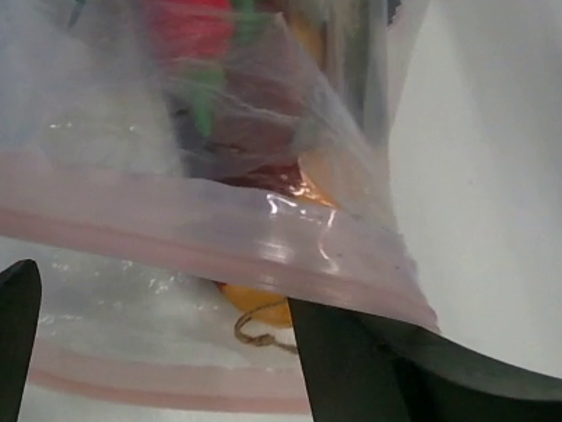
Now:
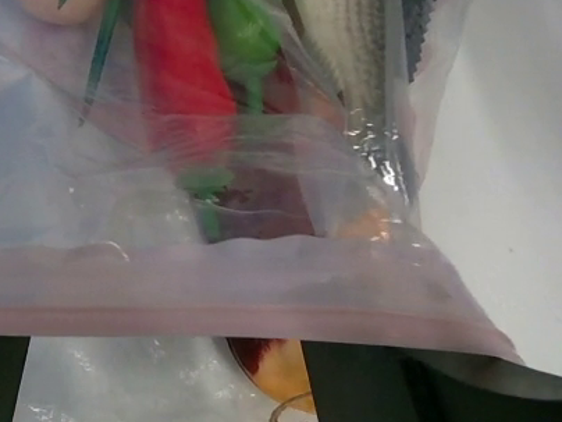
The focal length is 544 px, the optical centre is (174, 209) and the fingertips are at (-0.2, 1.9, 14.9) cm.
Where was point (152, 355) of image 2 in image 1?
[121, 263]
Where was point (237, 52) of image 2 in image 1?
out of view
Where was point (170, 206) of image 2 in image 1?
[152, 124]
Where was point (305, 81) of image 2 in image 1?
[294, 8]
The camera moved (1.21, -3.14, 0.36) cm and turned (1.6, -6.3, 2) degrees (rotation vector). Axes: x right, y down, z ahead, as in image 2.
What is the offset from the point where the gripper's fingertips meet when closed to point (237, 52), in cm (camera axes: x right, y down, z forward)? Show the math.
Same point in image 1: out of view, so can't triangulate
Estimated depth ≈ 21.1 cm
Right of the camera = (x - centre x) · depth / focal length = (237 - 174) · 21.1 / 544 = 2.4 cm
Down from the camera = (y - centre y) · depth / focal length = (52 - 209) · 21.1 / 544 = -6.1 cm
From the fingertips = (right, down, depth) - fingertips = (2.4, -6.1, 21.1) - (-0.2, 1.9, 14.9) = (2.6, -8.0, 6.2) cm
Between the fingers? no
